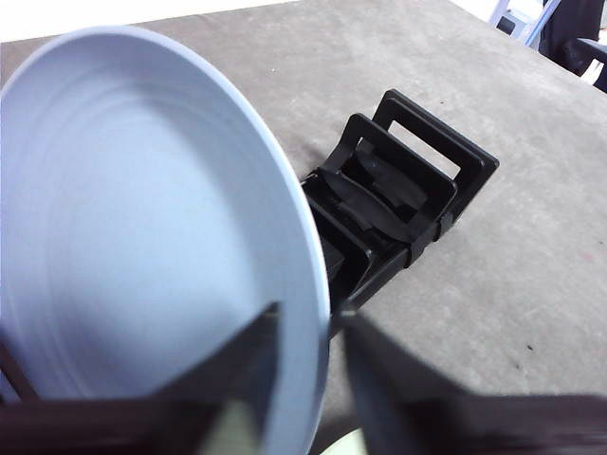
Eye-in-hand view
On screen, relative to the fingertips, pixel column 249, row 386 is lower.
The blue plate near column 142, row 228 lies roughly 9.7 centimeters from the fingertips.
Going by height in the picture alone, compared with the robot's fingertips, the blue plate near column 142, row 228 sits higher.
